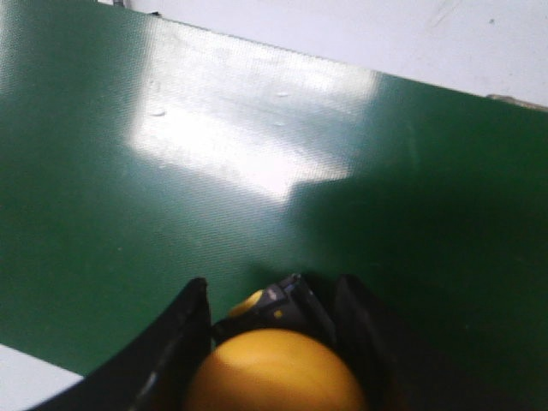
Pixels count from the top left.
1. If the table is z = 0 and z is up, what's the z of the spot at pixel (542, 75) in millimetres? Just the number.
0
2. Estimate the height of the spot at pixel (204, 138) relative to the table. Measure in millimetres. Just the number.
67
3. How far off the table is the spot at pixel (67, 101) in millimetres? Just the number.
67
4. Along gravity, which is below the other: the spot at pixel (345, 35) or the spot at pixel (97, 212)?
spot at pixel (345, 35)
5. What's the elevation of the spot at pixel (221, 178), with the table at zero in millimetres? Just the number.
66
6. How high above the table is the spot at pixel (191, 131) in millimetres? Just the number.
67
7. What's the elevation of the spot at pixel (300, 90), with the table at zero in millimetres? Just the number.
68
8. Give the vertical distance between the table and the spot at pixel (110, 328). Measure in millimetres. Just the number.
63
